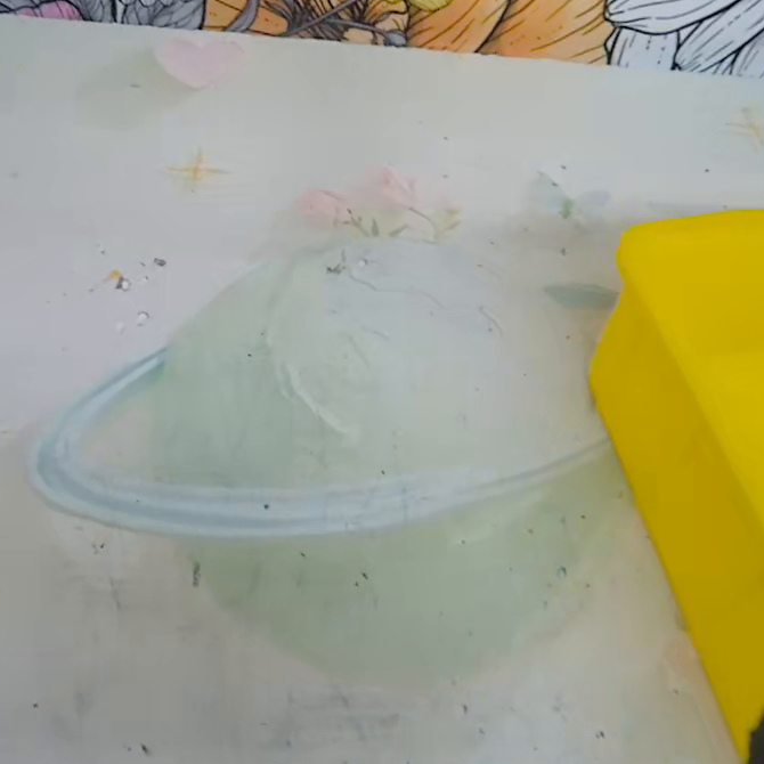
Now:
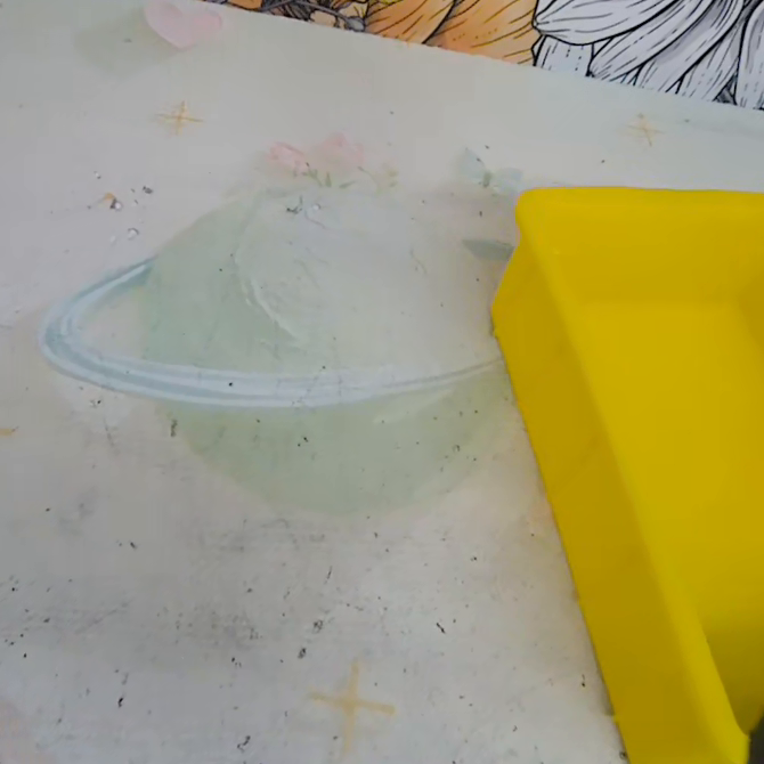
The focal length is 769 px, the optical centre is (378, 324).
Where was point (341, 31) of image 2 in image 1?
[380, 48]
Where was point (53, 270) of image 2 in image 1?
[48, 374]
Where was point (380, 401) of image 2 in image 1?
[457, 513]
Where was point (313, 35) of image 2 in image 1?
[348, 57]
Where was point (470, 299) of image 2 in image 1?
[560, 363]
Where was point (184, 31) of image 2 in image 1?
[200, 68]
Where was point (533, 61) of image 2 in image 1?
[606, 58]
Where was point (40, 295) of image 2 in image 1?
[32, 409]
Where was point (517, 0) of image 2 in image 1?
out of view
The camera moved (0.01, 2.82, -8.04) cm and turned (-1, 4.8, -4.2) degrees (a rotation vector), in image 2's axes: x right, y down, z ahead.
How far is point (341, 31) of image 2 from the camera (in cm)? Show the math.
Match in image 1: (380, 48)
Lens distortion: small, but non-square pixels can throw off triangulation
Depth ≈ 56.2 cm
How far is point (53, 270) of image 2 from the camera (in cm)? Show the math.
Match in image 1: (48, 374)
Lens distortion: small
With the camera's turn undone = (48, 374) rotated by (1, -4.8, 4.2) degrees = (-33, 335)
Parallax in x = -33 − 53 = -86 px
Pixels from centre = -33 − 378 = -411 px
Depth = (focal length × move right − pixels from centre × move ahead) ÷ parallax = (769 × 0.01 − (-411) × (-8.04)) ÷ (-86) = (7.69 − 3304.44) ÷ (-86) = -3296.75 ÷ (-86) = 38.3 cm
